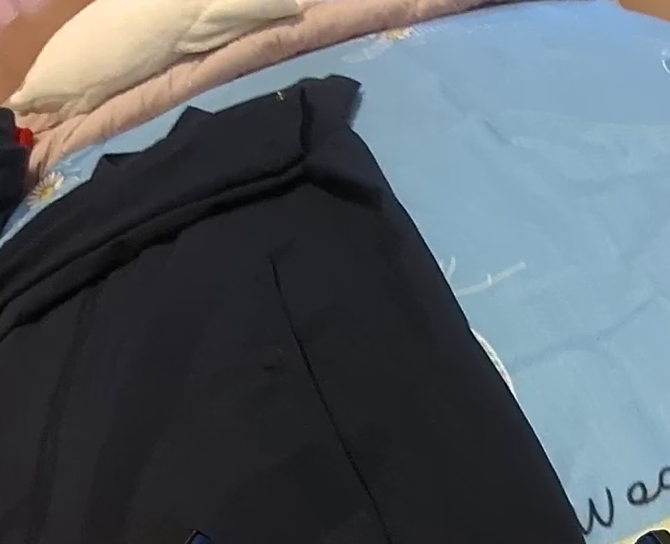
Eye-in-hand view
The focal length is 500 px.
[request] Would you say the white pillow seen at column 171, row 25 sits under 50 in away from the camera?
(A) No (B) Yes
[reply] (B)
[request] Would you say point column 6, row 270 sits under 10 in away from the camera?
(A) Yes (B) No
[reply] (B)
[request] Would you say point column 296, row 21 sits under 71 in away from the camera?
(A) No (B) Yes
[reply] (B)
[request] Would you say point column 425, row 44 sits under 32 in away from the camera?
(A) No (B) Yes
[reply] (B)
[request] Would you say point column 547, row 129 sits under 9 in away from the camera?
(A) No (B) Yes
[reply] (A)
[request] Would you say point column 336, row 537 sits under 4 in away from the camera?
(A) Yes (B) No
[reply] (B)
